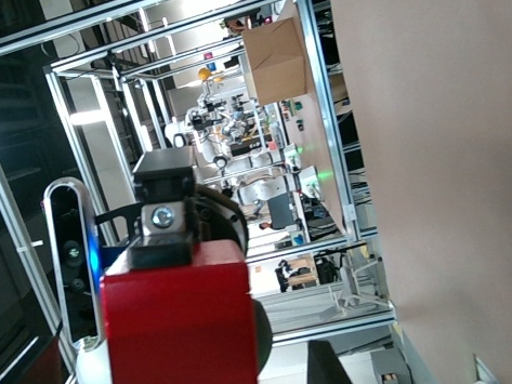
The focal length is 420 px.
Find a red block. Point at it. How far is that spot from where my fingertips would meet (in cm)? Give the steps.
Where the fingertips would meet: at (187, 347), depth ≈ 16.4 cm
Red block: at (180, 322), depth ≈ 14.8 cm
Ahead = object depth - fingertip depth = 14.8 - 16.4 = -1.6 cm
Right of the fingertips ≈ -0.1 cm
Down from the fingertips ≈ -1.5 cm
Straight-line distance = sqrt(ahead^2 + right^2 + down^2) = sqrt((-1.6)^2 + (-0.1)^2 + (-1.5)^2) = 2.2 cm
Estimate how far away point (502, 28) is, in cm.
46.3
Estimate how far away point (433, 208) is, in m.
0.804
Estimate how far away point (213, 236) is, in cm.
27.7
